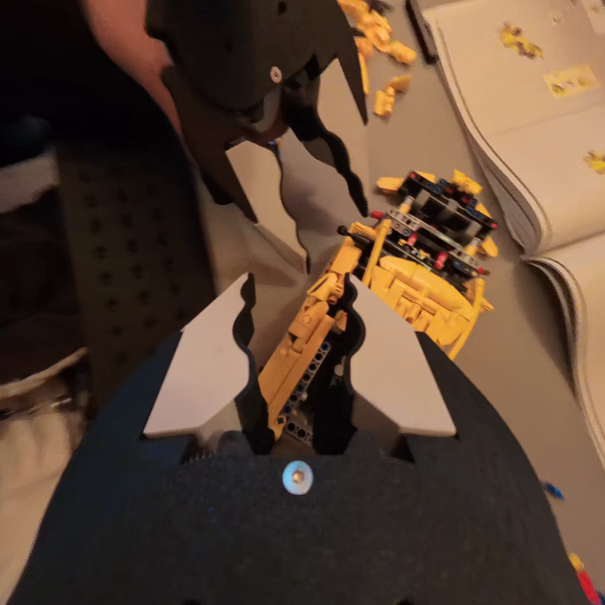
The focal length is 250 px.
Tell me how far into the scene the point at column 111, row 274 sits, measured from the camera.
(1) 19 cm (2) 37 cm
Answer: 1
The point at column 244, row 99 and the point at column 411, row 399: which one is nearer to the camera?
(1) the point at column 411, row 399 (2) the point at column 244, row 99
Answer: 1
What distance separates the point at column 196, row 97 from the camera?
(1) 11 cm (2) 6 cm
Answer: 1
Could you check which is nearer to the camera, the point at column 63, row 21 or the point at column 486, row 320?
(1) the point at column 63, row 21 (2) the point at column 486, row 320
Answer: 1
